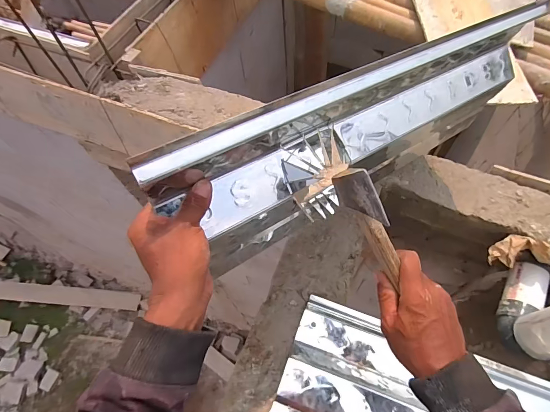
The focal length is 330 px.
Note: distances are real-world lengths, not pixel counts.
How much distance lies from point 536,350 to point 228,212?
0.592 meters

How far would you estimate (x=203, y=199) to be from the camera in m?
0.342

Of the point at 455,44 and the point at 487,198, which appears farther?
the point at 487,198

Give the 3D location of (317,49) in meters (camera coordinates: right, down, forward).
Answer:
(0.288, -1.055, 2.201)

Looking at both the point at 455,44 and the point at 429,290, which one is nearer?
the point at 429,290

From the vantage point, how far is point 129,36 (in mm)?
1079

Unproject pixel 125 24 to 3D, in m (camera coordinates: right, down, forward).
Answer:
(-0.460, -0.564, 1.057)

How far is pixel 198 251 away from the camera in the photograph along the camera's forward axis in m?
0.305

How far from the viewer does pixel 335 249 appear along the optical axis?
662mm

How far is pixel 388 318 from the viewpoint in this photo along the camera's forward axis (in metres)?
0.346

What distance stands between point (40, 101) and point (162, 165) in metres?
0.985

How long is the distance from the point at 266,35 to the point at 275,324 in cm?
163.8

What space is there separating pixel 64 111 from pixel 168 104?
376mm

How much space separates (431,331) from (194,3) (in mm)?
1251

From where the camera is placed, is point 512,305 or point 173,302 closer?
point 173,302

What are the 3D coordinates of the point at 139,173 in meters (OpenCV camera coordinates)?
(-0.107, -0.026, 0.275)

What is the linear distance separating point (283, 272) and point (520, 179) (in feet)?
1.929

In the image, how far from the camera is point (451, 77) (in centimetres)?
46.7

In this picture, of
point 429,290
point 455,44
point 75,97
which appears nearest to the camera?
point 429,290

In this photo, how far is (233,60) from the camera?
59.50 inches

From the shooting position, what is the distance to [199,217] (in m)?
0.335

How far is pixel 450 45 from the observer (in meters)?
0.381

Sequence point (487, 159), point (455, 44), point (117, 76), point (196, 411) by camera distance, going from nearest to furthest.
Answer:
1. point (455, 44)
2. point (196, 411)
3. point (117, 76)
4. point (487, 159)
